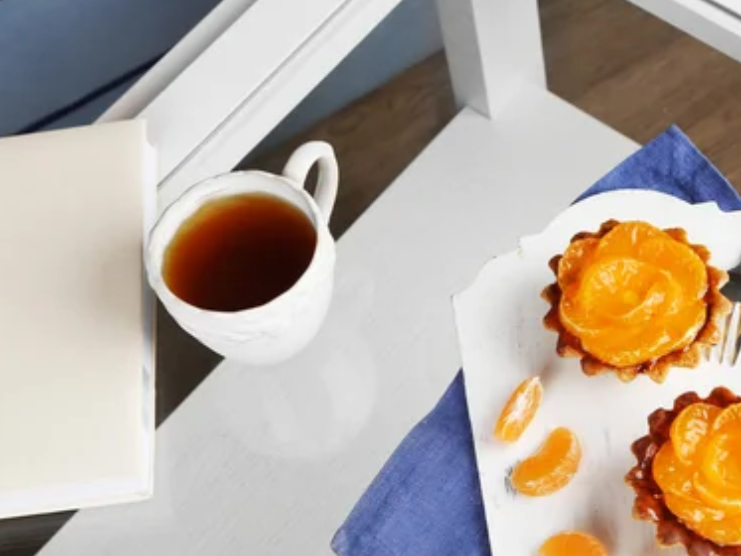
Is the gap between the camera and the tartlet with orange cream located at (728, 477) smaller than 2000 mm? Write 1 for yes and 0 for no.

1

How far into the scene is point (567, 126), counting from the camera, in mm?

1167 mm.

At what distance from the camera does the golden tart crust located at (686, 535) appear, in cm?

Roughly 89.6 cm from the viewpoint.

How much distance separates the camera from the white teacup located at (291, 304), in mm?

I'd say 956 mm.

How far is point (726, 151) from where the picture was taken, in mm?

1077 mm.

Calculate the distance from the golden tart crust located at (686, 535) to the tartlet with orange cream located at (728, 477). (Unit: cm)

Somewhere around 3.2 cm.

